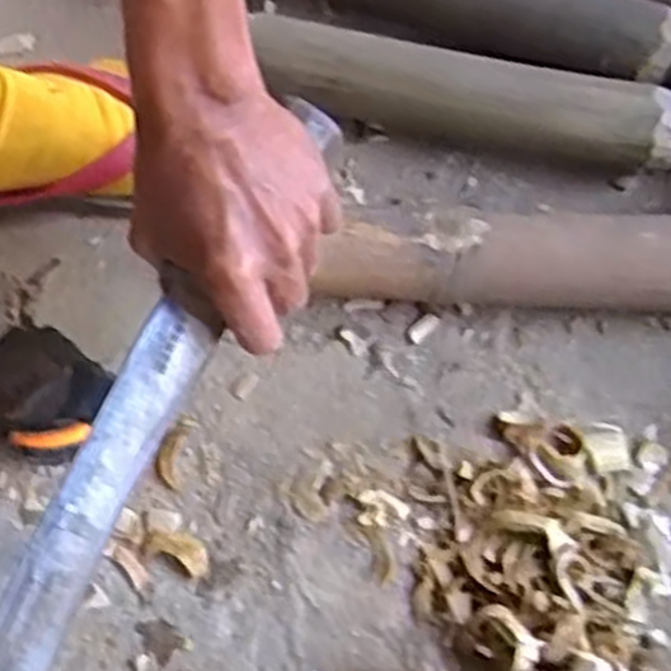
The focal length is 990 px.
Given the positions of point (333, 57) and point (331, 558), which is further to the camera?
point (333, 57)

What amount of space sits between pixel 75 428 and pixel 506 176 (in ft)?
0.902

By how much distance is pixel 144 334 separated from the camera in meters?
0.411

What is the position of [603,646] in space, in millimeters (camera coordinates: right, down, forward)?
(116, 136, 459)

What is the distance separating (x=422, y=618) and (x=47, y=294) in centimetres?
25.1

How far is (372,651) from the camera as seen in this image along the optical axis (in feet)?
1.530

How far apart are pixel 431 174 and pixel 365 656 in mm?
262

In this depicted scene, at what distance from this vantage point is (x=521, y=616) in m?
0.464

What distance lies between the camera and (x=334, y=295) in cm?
52.5

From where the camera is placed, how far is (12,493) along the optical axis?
18.92 inches

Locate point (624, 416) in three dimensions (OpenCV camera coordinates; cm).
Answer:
(14.4, 4.0, 51.9)

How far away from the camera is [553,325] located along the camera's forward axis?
533 mm

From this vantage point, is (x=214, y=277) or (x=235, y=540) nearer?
(x=214, y=277)

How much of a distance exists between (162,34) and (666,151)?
0.956ft

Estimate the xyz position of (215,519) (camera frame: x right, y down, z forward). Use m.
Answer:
(-0.059, 0.089, 0.484)

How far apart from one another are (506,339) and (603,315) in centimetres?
5.1

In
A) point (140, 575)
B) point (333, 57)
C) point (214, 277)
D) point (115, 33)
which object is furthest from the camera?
point (115, 33)

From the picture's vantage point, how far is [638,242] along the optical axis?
49.7 cm

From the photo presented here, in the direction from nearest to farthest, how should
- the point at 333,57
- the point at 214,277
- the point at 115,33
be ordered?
1. the point at 214,277
2. the point at 333,57
3. the point at 115,33

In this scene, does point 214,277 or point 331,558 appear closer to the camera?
point 214,277

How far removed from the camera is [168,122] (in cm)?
38.2

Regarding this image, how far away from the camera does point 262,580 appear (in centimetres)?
47.6

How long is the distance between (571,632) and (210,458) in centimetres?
18.3
